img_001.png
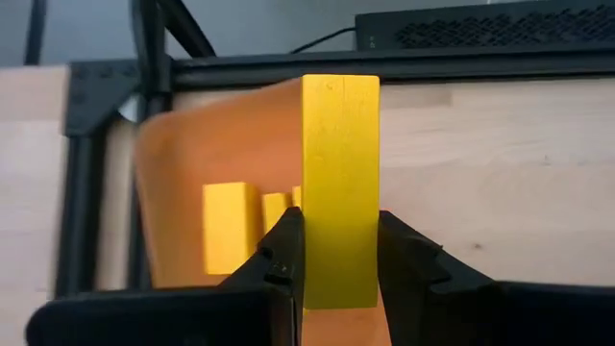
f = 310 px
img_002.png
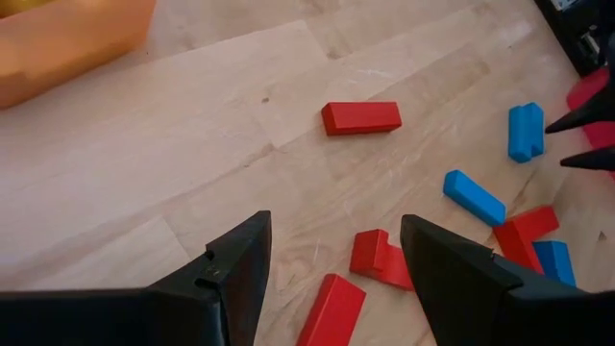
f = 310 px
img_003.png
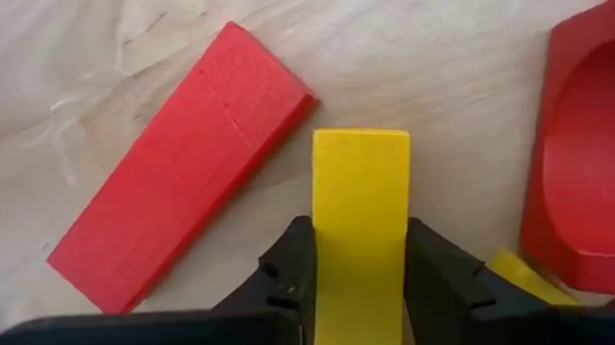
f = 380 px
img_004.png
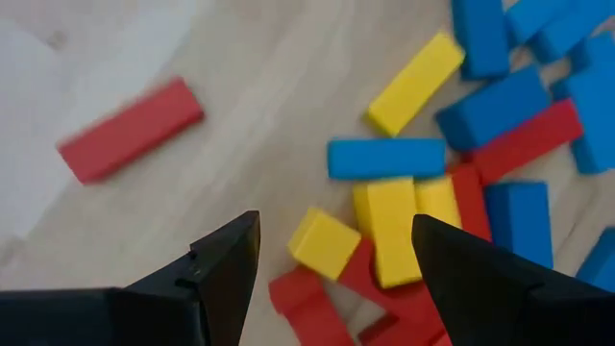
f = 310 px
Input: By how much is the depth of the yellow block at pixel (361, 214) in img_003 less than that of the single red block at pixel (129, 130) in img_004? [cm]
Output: 7.8 centimetres
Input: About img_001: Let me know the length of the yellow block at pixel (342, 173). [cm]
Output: 7.0 centimetres
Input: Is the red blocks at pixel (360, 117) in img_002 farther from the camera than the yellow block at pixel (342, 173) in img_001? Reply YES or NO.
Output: YES
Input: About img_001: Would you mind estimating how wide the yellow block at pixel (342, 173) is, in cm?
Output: 2.3 centimetres
